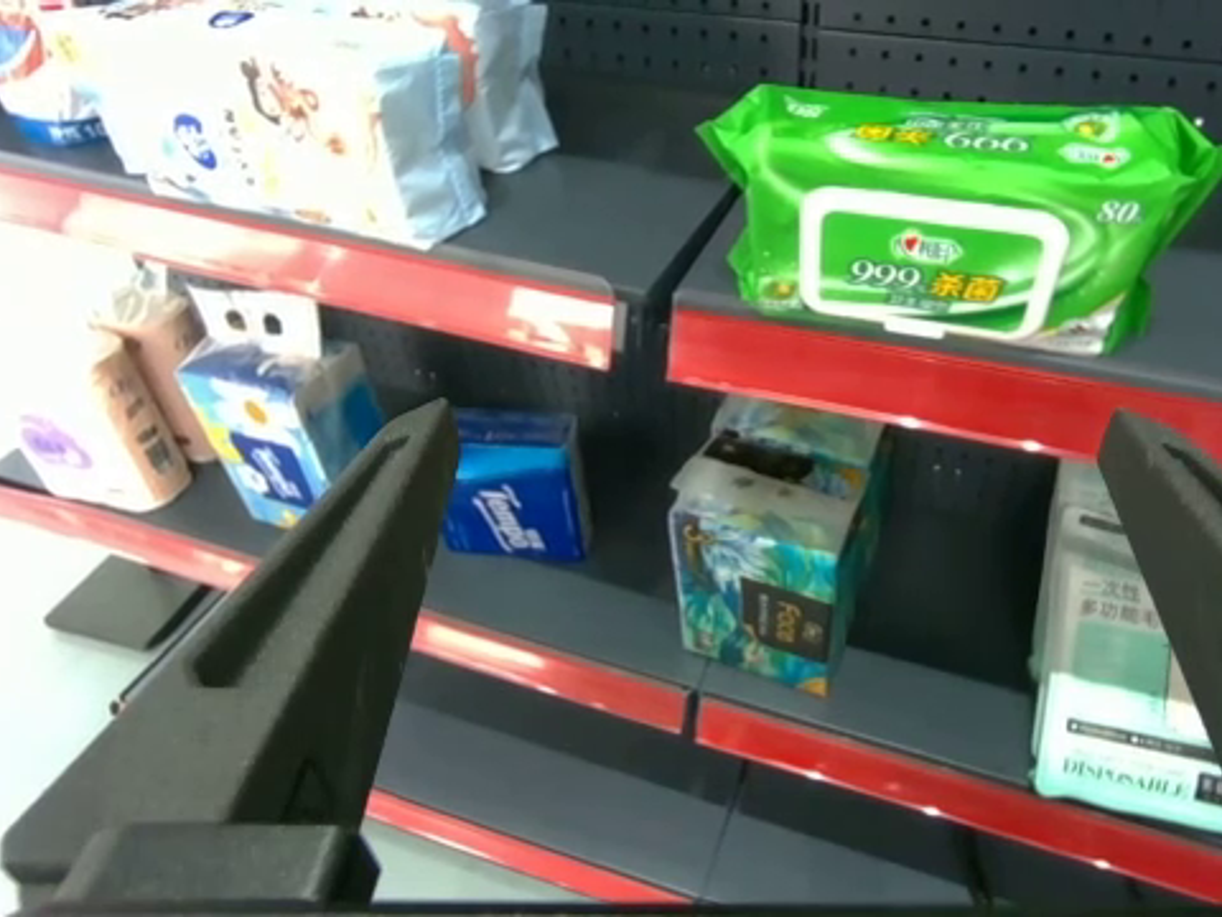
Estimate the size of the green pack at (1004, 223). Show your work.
Real size ~ 19.3 cm
Opposite edges: (747, 209), (1177, 234)
Size in pixels = sqrt((1177 - 747)**2 + (234 - 209)**2) = 431 px
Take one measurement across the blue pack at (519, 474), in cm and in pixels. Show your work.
Real size ~ 15.6 cm
Opposite edges: (515, 555), (523, 412)
Size in pixels = sqrt((523 - 515)**2 + (555 - 412)**2) = 143 px
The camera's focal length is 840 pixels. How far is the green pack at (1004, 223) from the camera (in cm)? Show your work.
Depth = focal length * real size / size in pixels = 840 * 19.3 / 431 = 37.6 cm
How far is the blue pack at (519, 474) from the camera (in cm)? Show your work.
Depth = focal length * real size / size in pixels = 840 * 15.6 / 143 = 91.6 cm
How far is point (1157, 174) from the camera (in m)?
0.344
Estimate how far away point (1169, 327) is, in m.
0.431
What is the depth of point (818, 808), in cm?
112.5
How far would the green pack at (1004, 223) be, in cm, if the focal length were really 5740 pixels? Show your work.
Depth = focal length * real size / size in pixels = 5740 * 19.3 / 431 = 257.0 cm
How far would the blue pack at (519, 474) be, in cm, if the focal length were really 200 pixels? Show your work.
Depth = focal length * real size / size in pixels = 200 * 15.6 / 143 = 21.8 cm
